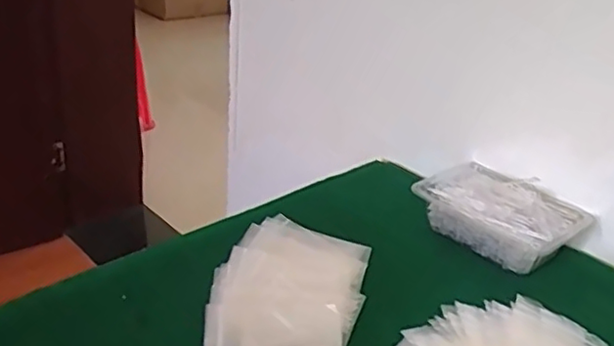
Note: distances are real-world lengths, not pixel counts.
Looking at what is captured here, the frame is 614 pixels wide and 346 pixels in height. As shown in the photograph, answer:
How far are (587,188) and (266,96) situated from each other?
55.1cm

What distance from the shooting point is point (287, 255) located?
0.664m

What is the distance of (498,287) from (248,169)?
563 mm

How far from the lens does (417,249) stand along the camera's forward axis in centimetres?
74.2

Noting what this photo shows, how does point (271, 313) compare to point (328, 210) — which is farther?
point (328, 210)

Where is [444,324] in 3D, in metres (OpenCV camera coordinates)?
(0.125, 0.139, 0.596)

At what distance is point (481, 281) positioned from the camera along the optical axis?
69.4 cm

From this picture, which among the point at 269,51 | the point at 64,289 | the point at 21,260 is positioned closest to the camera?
the point at 64,289

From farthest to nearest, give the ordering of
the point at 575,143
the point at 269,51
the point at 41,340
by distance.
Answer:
1. the point at 269,51
2. the point at 575,143
3. the point at 41,340

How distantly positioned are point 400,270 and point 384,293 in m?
0.056

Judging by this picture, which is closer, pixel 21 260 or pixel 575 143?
pixel 575 143

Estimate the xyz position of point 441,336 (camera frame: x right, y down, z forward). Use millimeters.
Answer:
(120, 146, 582)

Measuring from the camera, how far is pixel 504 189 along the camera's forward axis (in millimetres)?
771

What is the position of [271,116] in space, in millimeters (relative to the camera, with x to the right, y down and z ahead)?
(-61, -96, 1110)

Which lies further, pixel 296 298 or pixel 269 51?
pixel 269 51

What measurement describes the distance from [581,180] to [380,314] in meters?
0.306

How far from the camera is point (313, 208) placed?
79.5 centimetres

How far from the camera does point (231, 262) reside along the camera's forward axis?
0.643m

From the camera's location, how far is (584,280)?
706 millimetres

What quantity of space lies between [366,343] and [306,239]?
0.153 metres

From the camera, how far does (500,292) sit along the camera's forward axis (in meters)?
0.673

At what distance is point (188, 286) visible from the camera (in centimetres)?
61.1

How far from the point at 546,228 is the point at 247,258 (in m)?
0.325
